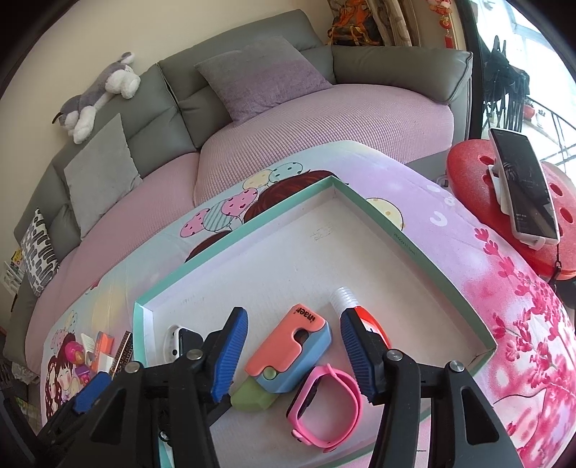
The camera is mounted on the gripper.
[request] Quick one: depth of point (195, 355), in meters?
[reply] 0.076m
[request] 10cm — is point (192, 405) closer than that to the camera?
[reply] Yes
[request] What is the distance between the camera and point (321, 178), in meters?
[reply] 0.288m
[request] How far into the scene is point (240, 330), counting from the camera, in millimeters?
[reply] 103mm
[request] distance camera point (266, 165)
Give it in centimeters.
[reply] 43.1cm
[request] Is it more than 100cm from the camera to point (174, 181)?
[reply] No
